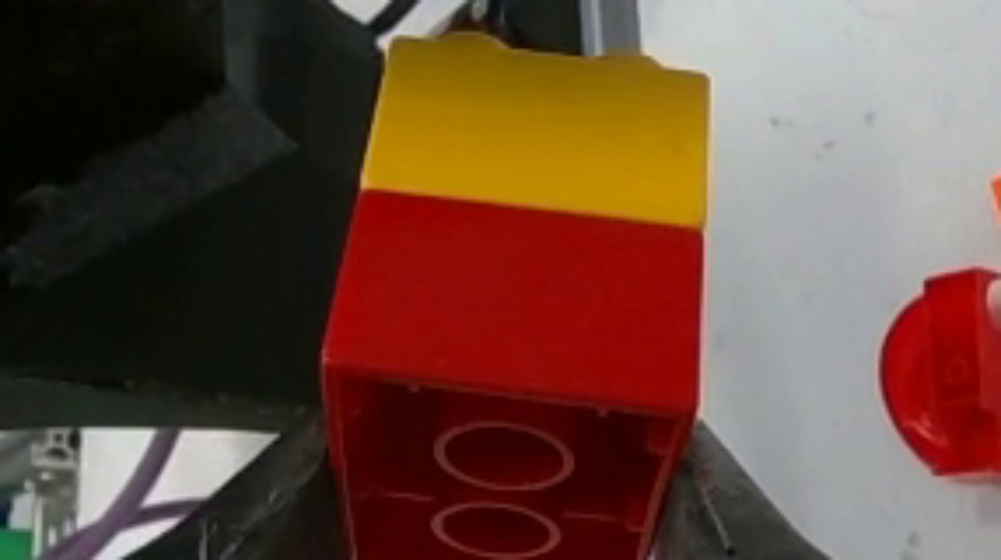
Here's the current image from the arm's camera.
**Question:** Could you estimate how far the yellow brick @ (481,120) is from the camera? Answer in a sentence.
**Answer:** Measured from the camera, the yellow brick @ (481,120) is 5.0 inches away.

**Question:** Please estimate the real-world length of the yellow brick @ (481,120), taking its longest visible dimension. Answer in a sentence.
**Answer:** Lengthwise, the yellow brick @ (481,120) comes in at around 1.2 inches.

